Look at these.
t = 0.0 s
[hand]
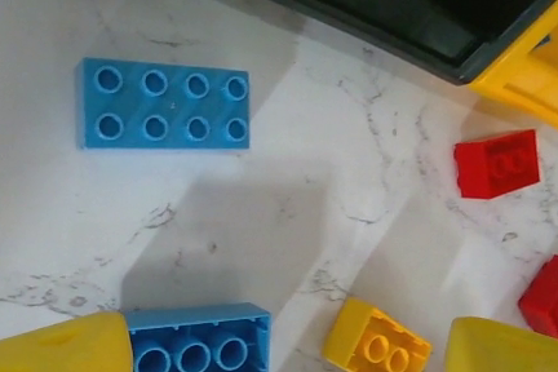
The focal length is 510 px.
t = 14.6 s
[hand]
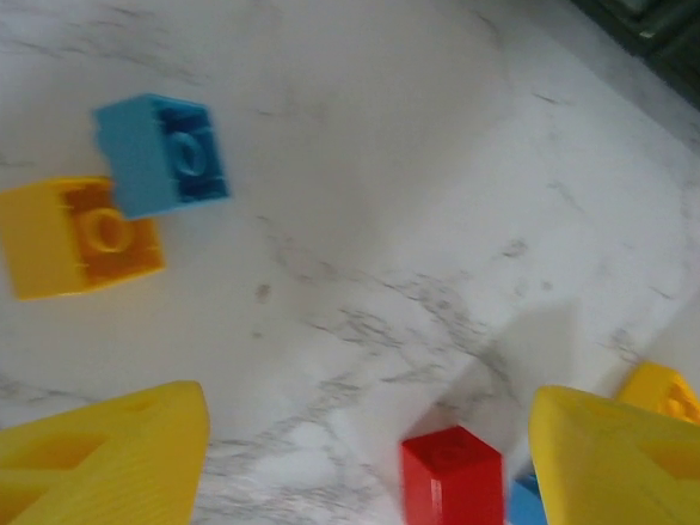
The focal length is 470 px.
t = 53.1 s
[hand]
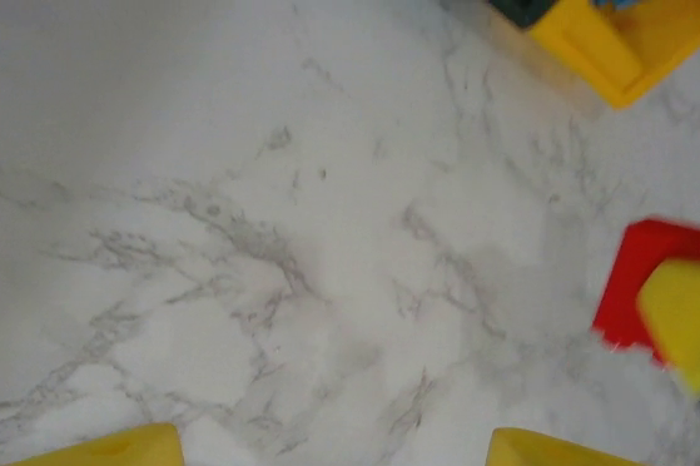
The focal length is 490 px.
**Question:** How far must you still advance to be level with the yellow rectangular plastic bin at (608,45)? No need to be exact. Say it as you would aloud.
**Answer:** Two hundred sixty millimetres.

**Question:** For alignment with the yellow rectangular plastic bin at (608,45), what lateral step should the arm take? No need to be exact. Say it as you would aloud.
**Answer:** Right: one hundred sixty millimetres.

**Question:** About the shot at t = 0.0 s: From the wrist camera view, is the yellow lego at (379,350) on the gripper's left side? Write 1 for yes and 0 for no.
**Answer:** 0

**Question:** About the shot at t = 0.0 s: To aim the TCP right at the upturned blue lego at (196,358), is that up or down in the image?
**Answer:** Down.

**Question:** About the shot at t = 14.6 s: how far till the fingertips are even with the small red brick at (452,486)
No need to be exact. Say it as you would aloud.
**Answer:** Forty-three millimetres.

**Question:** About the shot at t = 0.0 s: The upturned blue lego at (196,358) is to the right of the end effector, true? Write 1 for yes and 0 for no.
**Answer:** 0

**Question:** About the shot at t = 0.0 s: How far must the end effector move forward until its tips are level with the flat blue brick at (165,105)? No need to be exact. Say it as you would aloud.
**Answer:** One hundred eight millimetres.

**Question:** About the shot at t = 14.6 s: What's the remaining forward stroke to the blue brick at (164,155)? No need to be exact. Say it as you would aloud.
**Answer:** Fifty-seven millimetres.

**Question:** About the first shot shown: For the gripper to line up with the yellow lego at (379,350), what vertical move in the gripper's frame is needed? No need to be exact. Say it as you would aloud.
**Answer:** Down: one hundred eighteen millimetres.

